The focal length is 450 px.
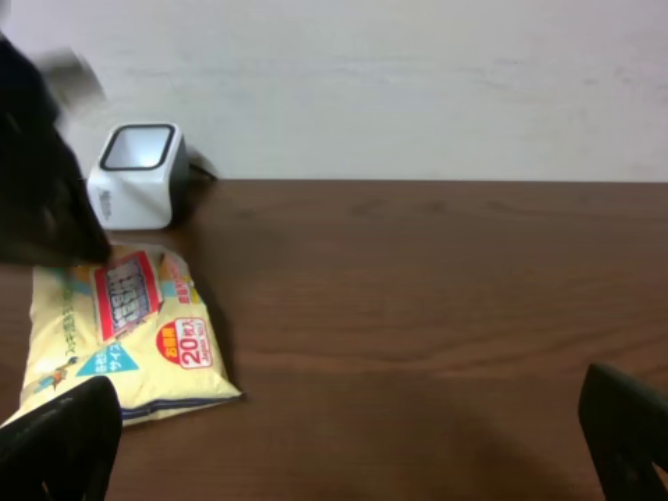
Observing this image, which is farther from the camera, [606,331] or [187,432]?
[606,331]

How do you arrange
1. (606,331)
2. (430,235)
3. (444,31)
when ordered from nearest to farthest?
(606,331), (430,235), (444,31)

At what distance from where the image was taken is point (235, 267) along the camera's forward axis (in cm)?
43.4

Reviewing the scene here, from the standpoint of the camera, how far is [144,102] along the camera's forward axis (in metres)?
0.569

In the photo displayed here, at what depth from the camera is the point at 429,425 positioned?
0.907ft

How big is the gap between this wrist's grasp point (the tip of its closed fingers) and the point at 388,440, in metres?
0.193

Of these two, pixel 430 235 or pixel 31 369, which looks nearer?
pixel 31 369

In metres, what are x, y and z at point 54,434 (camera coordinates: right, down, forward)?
(-0.045, 0.030, 0.074)

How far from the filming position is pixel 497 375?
0.309 meters

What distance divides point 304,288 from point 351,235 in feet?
0.331

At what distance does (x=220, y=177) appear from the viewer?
61.6 cm

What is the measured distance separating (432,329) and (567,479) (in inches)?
5.33

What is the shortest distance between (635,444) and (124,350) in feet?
0.915

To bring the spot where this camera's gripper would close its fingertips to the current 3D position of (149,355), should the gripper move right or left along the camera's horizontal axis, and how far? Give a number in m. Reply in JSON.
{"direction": "left", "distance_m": 0.115}

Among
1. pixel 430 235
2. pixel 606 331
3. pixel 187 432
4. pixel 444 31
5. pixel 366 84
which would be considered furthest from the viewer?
pixel 366 84

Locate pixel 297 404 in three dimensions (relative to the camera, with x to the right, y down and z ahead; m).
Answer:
(-0.024, 0.100, 0.293)

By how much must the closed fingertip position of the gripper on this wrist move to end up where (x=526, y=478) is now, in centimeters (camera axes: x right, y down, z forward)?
(10.5, 9.0, 15.0)

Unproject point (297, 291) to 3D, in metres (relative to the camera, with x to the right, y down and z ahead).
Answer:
(-0.032, 0.036, 0.398)

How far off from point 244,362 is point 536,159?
1.498 ft

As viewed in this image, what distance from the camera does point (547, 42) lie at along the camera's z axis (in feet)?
1.658

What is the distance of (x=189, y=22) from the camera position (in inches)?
20.42

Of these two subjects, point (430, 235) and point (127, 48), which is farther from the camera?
point (127, 48)

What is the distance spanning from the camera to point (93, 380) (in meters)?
0.089

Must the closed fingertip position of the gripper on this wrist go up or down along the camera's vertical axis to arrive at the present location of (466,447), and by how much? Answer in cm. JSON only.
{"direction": "down", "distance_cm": 8.1}

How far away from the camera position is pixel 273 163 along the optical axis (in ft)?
1.975

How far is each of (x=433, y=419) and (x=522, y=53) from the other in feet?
1.427

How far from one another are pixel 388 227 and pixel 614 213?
0.260m
